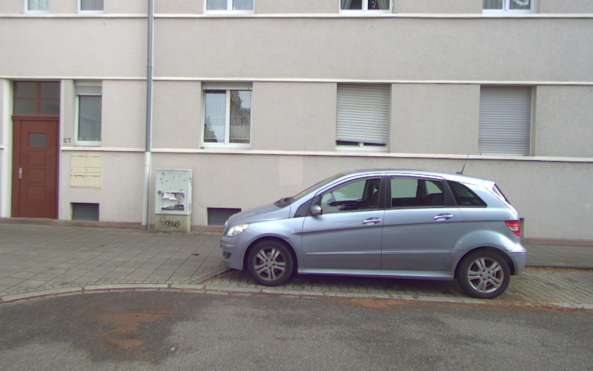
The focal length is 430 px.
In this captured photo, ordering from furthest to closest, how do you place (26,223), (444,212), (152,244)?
(26,223) → (152,244) → (444,212)

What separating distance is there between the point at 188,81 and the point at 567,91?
829cm

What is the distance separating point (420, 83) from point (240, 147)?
4.23 metres

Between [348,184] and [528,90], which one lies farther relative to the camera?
[528,90]

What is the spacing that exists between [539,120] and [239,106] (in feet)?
21.7

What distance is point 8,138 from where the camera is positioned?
960 centimetres

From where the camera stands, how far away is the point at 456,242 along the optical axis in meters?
5.75

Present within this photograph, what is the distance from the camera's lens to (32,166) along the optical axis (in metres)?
9.70

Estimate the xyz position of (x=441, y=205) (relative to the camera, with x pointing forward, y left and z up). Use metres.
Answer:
(5.80, -1.88, -0.26)

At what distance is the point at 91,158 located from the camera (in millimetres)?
9566

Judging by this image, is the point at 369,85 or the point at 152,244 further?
the point at 369,85

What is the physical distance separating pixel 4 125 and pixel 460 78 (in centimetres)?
1056

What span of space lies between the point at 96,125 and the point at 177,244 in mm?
3994

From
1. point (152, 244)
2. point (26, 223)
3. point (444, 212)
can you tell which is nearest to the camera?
point (444, 212)

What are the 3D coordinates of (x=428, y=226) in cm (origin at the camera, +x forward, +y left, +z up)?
(576, -170, -50)

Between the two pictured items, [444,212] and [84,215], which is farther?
[84,215]

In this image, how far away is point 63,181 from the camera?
9543mm

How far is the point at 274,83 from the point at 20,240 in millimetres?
6057

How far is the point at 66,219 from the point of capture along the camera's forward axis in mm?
9578

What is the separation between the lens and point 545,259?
8052 millimetres

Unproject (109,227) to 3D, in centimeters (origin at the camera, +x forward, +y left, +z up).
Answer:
(954, 434, -94)

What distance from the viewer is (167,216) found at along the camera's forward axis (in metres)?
9.24

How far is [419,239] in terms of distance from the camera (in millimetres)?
5730
